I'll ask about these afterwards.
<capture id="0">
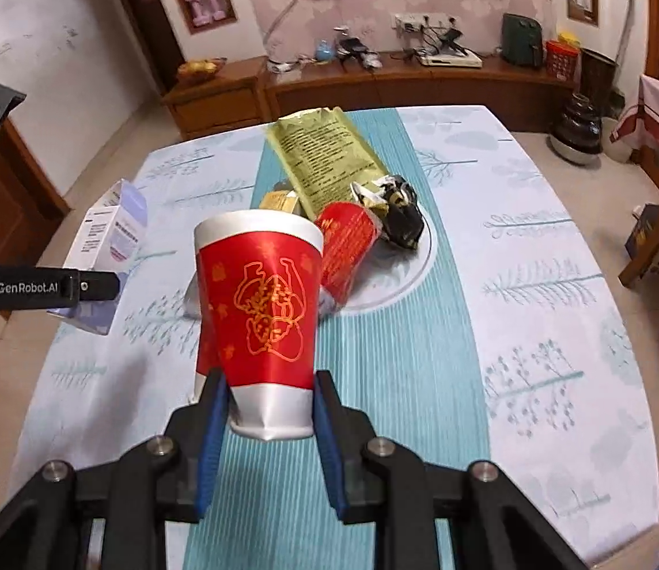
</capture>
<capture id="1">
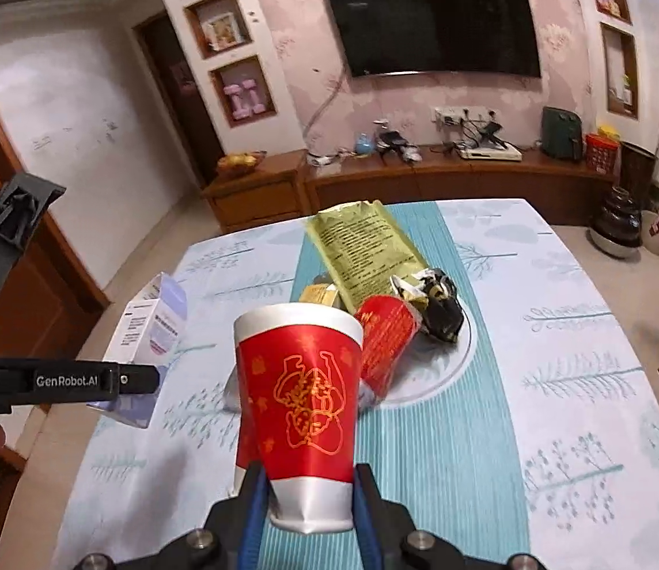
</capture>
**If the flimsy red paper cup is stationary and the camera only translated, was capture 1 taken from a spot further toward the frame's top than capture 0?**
yes

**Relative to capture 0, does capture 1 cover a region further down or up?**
up

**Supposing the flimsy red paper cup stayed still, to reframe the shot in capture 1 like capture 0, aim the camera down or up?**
down

